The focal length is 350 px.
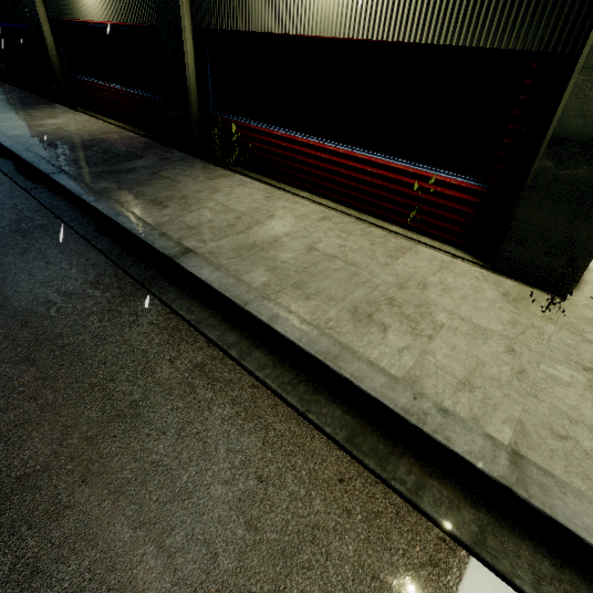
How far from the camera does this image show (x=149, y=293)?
4.30 metres

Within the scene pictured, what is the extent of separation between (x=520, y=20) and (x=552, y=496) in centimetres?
471

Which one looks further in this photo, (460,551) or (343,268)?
(343,268)

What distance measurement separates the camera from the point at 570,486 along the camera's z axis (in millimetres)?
2474

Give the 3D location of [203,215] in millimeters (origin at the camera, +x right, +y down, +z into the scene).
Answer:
(-1484, -1303, 5550)

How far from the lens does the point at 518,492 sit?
7.95 ft

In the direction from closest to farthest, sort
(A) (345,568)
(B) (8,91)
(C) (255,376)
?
(A) (345,568)
(C) (255,376)
(B) (8,91)

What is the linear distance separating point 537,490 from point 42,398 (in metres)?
3.84

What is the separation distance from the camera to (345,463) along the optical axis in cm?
280

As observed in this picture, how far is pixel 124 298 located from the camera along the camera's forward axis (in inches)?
165

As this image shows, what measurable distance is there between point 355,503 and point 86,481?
1.90m

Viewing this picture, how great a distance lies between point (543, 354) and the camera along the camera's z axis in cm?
352

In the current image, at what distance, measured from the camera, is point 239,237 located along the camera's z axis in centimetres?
504

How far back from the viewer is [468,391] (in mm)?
3094

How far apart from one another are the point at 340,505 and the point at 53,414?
93.7 inches

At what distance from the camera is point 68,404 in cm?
304

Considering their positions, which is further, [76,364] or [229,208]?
[229,208]

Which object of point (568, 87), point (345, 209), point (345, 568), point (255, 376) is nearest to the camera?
point (345, 568)

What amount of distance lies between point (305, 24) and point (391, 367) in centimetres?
554

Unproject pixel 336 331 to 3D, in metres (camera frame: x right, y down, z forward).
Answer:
(0.41, 0.34, 3.59)

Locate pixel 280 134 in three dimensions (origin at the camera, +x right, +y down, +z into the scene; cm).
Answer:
(-32, -319, 677)

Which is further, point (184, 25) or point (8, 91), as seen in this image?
point (8, 91)

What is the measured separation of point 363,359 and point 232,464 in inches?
55.0
